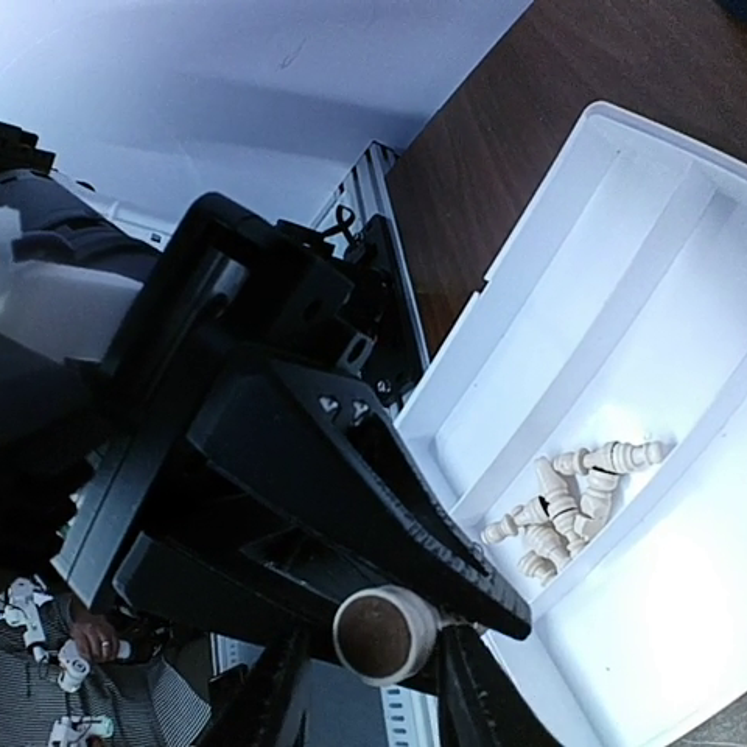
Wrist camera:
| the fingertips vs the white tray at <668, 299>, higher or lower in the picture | lower |
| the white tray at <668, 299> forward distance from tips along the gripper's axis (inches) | 7.2 |
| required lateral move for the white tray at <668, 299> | right |
